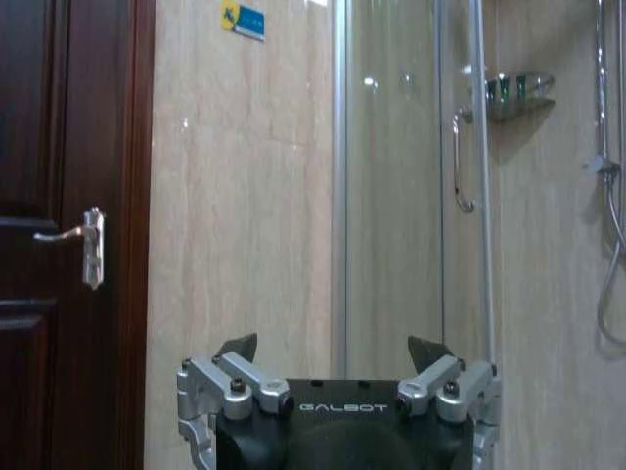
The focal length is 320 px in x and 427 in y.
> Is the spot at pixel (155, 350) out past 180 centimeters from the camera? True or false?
False
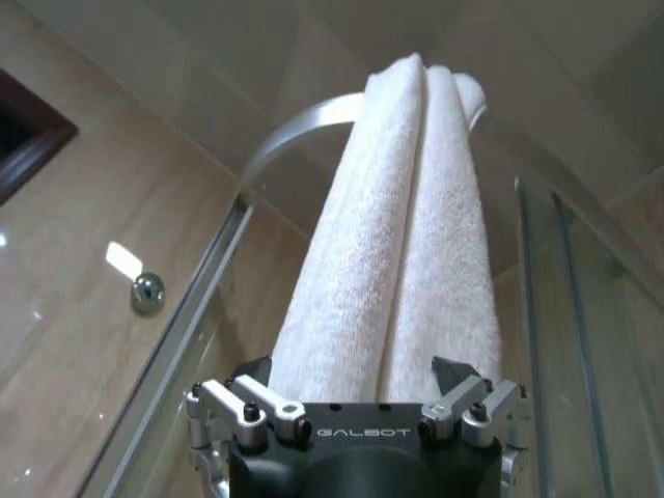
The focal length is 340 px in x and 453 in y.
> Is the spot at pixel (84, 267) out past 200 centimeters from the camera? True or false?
False
